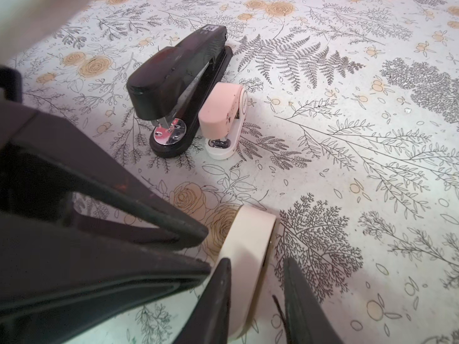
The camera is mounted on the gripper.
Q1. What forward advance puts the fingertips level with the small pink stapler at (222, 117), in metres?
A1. Around 0.086 m to go.

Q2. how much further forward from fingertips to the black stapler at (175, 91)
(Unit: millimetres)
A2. Something like 101 mm.

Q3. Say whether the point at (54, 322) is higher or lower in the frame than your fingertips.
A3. In the frame, the point at (54, 322) appears lower than the fingertips.

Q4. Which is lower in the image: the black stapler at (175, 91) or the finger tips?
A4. The finger tips are lower in the image.

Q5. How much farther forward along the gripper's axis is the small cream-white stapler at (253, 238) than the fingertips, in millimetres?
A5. Looks like 21 mm.

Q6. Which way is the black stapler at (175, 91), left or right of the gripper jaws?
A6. My answer: left.

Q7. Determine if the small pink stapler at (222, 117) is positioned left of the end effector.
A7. yes

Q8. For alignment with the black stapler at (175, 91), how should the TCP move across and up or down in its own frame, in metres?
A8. The alignment correction needed for the black stapler at (175, 91) in gripper coordinates is 0.060 m to the left and 0.052 m up.

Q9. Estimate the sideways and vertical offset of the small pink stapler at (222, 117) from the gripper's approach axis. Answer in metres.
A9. Move the gripper 0.023 m to the left and 0.038 m up.

